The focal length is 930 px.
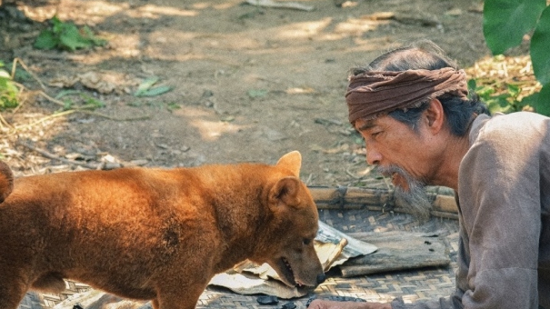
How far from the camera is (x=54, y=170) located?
6.98 meters

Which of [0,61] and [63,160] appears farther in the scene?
[0,61]

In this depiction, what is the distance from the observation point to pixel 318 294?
5.20 metres

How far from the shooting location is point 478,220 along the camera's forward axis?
136 inches

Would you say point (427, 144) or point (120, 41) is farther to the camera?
point (120, 41)

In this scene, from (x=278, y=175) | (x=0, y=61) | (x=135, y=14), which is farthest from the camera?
(x=135, y=14)

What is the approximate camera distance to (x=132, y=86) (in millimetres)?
8782

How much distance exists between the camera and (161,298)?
4.04 metres

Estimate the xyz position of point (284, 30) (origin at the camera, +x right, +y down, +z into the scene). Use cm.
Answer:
(10, -138, 1034)

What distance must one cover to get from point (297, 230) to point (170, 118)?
3.88m

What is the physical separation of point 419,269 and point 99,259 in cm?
225

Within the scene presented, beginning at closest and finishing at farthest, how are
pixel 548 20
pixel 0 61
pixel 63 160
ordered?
pixel 548 20
pixel 63 160
pixel 0 61

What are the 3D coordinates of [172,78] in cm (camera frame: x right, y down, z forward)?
(-100, -74, 903)

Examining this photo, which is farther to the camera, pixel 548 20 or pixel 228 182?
pixel 548 20

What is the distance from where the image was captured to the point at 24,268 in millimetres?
3801

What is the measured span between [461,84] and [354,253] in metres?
1.85

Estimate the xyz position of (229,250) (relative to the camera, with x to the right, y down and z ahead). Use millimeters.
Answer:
(-210, 444, 4295)

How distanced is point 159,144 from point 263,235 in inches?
134

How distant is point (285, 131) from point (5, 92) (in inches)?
96.4

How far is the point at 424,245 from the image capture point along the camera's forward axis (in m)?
5.58

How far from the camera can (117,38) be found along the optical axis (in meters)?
10.0

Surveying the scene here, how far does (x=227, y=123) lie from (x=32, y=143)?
1.67 meters

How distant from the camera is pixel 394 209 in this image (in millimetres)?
6097
